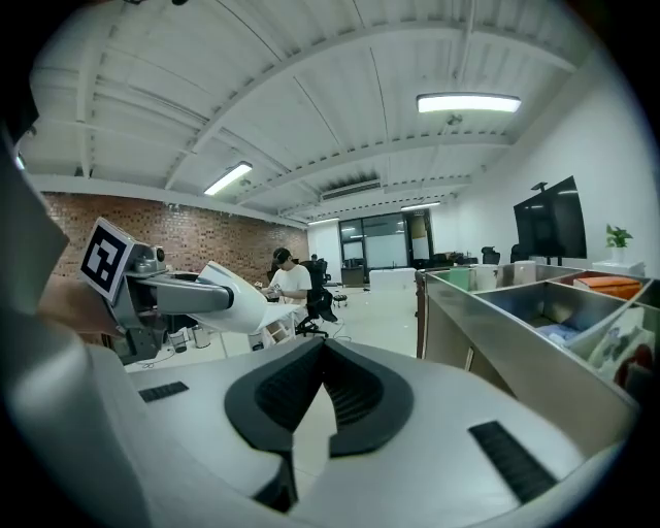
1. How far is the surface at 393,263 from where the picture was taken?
Maybe 432.2 cm.
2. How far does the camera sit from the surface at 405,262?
It's about 419.7 cm away.
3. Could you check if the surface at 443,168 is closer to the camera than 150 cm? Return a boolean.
false
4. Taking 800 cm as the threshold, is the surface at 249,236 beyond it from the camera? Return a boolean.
false
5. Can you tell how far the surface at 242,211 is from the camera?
I'd say 349.9 cm.
